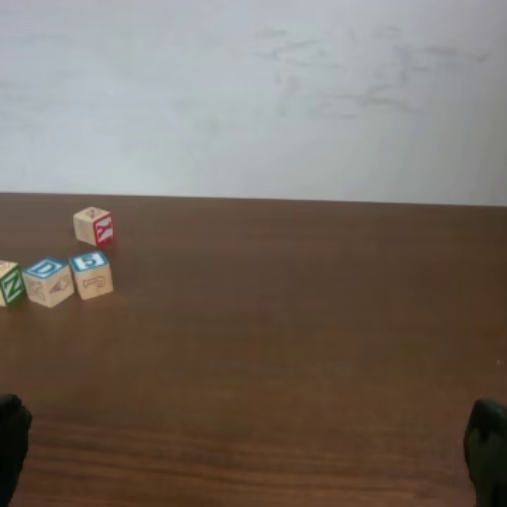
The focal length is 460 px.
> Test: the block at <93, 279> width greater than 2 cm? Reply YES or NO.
YES.
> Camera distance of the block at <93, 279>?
42 cm.
